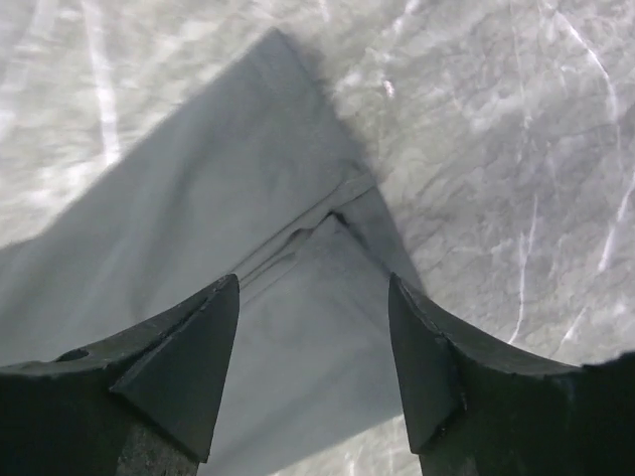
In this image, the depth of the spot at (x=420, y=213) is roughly 21.8 centimetres.
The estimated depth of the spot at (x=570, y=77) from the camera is 20.4 centimetres.
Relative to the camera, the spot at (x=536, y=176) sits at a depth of 21.2 centimetres.
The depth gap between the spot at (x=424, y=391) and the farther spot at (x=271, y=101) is 11.9 centimetres.
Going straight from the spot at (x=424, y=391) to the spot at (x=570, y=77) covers 19.6 centimetres.
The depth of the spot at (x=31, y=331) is 23.7 centimetres.
